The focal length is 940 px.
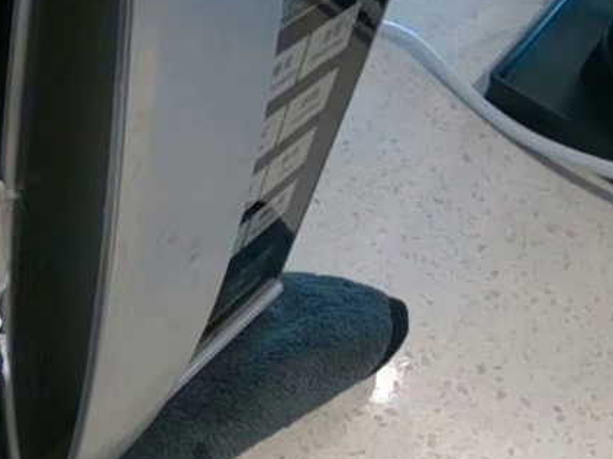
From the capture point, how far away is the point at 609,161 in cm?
42.5

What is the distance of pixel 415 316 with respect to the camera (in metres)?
0.358

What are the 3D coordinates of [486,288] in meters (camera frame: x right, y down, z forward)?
(0.070, 0.024, 0.376)

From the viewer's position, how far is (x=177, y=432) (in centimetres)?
26.7

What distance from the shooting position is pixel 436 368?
0.344m

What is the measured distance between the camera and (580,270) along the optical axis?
396mm

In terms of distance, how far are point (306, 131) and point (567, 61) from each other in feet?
0.927

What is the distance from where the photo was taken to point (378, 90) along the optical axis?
0.441m

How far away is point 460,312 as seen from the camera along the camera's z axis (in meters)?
0.365

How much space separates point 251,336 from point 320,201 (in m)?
0.103

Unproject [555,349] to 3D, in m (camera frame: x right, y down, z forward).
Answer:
(0.094, 0.046, 0.364)

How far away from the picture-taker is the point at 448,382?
34.2 centimetres
